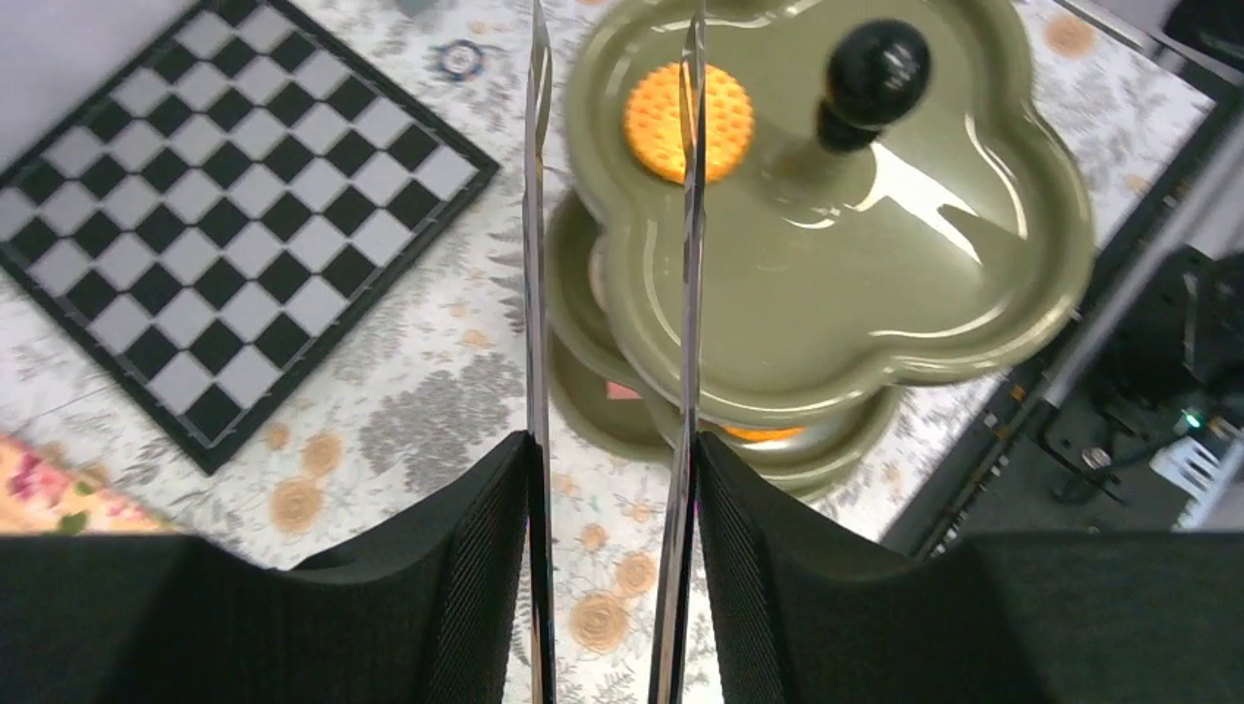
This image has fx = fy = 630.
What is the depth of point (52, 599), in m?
0.032
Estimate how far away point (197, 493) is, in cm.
46.6
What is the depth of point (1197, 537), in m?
0.035
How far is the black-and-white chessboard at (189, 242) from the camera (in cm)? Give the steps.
Physical size ≈ 31.1 cm
Endpoints: (84, 348), (367, 65)
Apparent size = √((367 - 84)² + (348 - 65)²) = 400 px
Depth = focal length · physical size / apparent size = 630 · 31.1 / 400 = 49.0 cm
